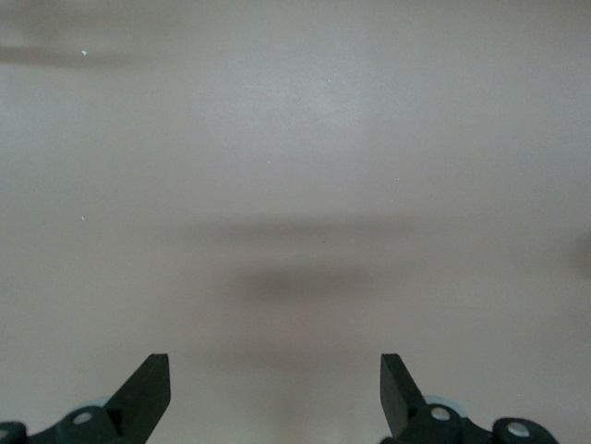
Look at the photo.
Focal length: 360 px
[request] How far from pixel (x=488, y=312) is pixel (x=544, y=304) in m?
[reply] 0.090 metres
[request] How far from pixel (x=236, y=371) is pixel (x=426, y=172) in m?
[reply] 0.455 metres
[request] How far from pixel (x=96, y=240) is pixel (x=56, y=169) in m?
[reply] 0.122 metres
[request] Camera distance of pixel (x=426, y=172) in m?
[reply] 0.533 metres
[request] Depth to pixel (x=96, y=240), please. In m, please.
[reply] 0.574 metres
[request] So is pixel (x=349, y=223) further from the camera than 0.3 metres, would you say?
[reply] Yes
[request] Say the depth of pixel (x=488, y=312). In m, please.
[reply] 0.581 metres
